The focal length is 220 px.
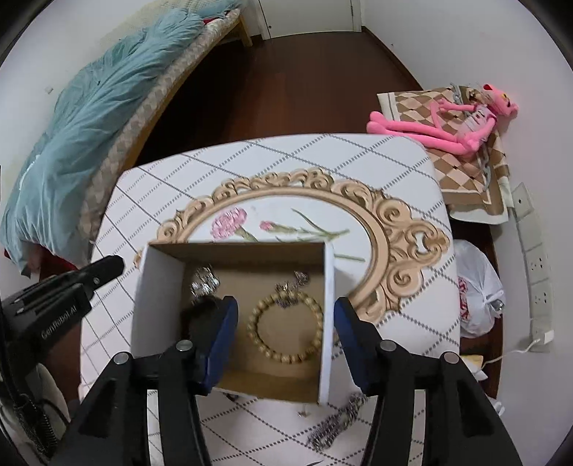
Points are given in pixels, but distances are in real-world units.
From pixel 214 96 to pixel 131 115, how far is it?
2.927 feet

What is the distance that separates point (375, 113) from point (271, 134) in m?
0.521

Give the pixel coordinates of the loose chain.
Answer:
(334, 423)

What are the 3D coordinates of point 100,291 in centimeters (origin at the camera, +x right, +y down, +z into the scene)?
(-31.9, 9.4, 27.5)

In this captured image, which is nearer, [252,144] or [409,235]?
[409,235]

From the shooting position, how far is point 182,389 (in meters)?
0.053

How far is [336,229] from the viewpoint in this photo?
0.787 ft

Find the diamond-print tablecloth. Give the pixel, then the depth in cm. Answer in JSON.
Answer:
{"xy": [396, 171], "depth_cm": 25.3}

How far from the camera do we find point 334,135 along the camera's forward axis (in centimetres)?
29.3

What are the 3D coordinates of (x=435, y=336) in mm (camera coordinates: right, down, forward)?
(153, 103, 174)

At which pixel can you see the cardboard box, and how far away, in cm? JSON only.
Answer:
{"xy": [159, 288], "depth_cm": 20.7}

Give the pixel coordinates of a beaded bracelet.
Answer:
(287, 325)

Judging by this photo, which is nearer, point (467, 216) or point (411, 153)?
point (411, 153)

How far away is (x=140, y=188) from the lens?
0.338m

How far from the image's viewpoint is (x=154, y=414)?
18.1 cm

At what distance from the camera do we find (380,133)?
551mm

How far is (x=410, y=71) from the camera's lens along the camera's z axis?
0.884 meters

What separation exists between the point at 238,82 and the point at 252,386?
1.605 m

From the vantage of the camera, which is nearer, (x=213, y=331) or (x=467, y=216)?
(x=213, y=331)

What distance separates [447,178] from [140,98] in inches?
36.65

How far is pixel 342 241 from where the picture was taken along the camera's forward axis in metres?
0.234
